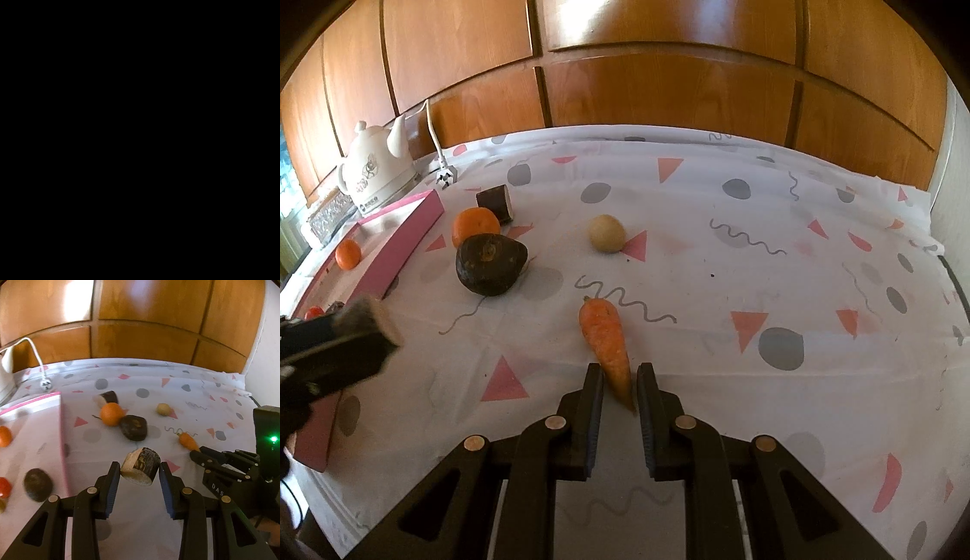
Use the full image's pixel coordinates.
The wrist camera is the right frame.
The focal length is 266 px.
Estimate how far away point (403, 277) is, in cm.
17.7
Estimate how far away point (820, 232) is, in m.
0.19
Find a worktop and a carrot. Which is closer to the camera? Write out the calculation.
Worktop: pixel (711, 266), depth ≈ 16.9 cm
Carrot: pixel (605, 336), depth ≈ 12.4 cm
Comparison: 12.4 < 16.9
Closer to the camera: carrot
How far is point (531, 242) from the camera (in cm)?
19.7
